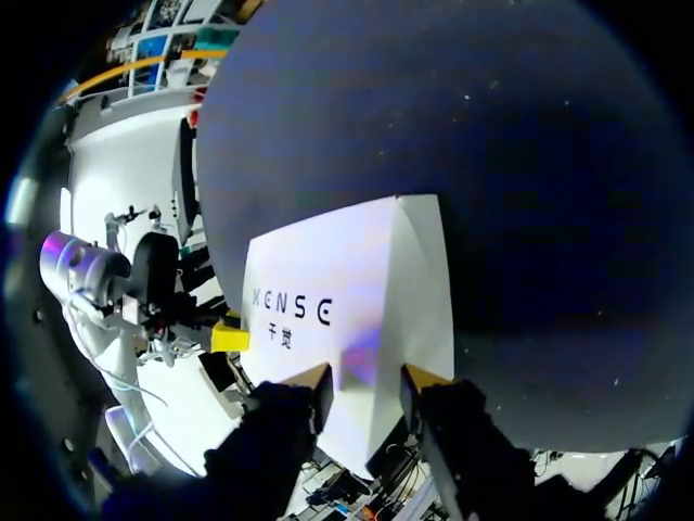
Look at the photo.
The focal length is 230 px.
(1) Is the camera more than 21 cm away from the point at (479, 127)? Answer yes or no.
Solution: no
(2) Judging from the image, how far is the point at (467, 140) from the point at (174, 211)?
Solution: 202.2 cm
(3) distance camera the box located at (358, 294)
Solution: 11.7 cm
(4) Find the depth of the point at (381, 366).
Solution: 10.6 cm
